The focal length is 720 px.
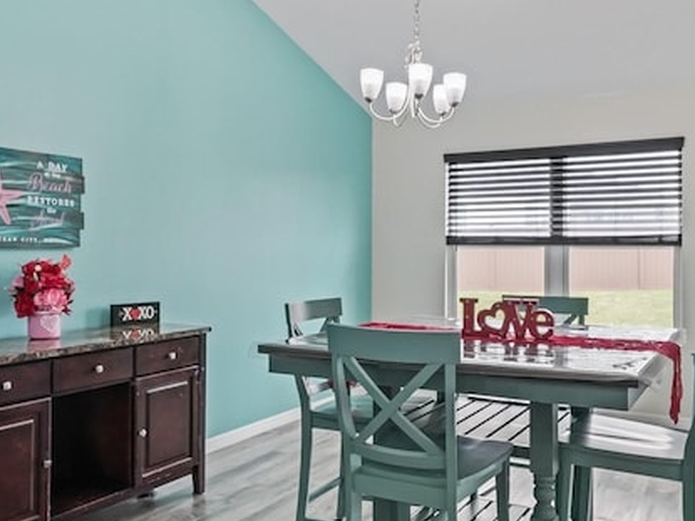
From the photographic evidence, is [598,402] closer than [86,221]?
Yes

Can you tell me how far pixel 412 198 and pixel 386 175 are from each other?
12.5 inches

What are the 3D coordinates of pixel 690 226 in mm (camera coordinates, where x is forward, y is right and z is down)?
(4957, 2351, -230)

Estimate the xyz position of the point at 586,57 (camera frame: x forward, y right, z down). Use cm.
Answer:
(482, 160, -135)

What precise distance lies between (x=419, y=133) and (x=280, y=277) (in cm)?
183

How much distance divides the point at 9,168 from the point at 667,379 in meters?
4.03

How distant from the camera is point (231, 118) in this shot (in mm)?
4566

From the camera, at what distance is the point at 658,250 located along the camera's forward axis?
16.8ft

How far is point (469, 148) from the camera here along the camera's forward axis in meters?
5.73

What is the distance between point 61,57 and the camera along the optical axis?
138 inches

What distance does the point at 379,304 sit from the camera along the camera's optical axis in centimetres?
616

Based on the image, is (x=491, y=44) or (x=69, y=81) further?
(x=491, y=44)

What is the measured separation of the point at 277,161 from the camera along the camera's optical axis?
196 inches

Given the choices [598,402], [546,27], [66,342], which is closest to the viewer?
[598,402]

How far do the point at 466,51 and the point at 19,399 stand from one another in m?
3.58

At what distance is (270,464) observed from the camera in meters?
4.15

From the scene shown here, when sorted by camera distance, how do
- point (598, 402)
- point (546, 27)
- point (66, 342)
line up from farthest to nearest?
point (546, 27), point (66, 342), point (598, 402)

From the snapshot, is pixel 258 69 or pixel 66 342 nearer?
pixel 66 342

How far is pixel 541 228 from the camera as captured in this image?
550 cm

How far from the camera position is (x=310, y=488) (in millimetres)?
3759

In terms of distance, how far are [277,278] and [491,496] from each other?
6.80 feet

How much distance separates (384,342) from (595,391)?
0.67 meters

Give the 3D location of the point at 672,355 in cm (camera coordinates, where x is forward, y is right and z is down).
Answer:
(264, 118, 35)
